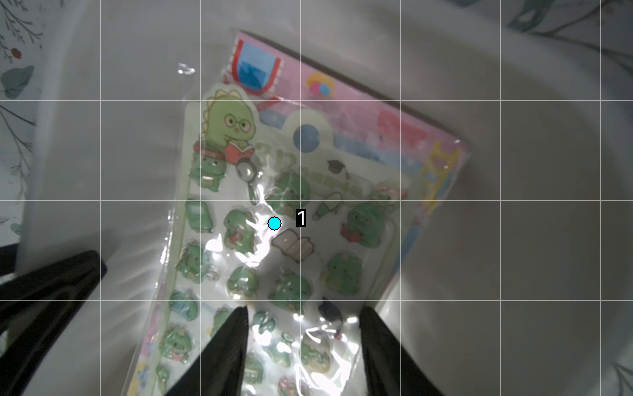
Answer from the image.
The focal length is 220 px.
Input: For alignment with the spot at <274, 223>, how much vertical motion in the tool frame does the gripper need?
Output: Estimate: 3.5 cm up.
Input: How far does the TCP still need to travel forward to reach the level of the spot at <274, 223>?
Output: 1.7 cm forward.
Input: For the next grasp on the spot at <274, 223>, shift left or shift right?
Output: Left.
